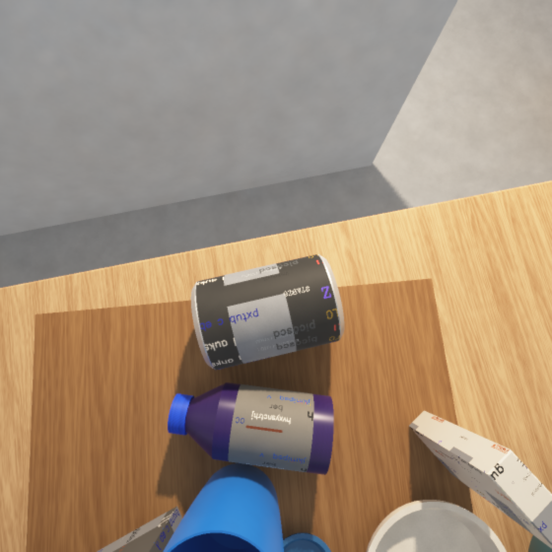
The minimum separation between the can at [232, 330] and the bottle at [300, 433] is 0.5 inches.
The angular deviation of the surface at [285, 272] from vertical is 50 degrees.
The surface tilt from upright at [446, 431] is 0 degrees.
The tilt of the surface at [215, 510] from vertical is 1 degree.
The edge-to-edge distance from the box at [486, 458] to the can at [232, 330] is 3.9 inches.
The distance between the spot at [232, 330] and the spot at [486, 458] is 6.9 inches.
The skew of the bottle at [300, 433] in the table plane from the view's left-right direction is 7 degrees.
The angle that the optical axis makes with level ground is 79 degrees.
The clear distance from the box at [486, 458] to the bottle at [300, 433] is 2.9 inches.
